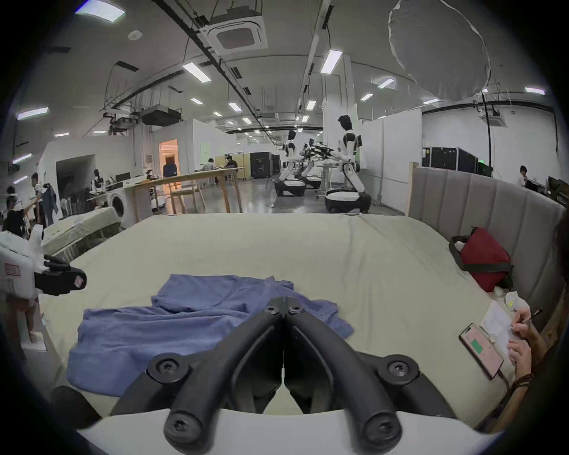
Nearer to camera: the surface at (390, 307), or the surface at (155, 286)?
Answer: The surface at (390, 307) is closest.
Distance, the surface at (155, 286) to the surface at (266, 199) in cm?
Answer: Estimated: 349.0 cm.
What is the distance between the camera and the surface at (418, 222) in cm?
Answer: Roughly 79.6 cm from the viewpoint.
Seen from the camera, which is farther off, the surface at (149, 275) or the surface at (432, 243)?
Answer: The surface at (432, 243) is farther.
What's the camera's distance to the surface at (367, 317) in cm?
Answer: It's about 30.2 cm away.
Estimate the distance from the camera to the surface at (266, 199). (in cm)
Answer: It's roughly 377.0 cm from the lens.
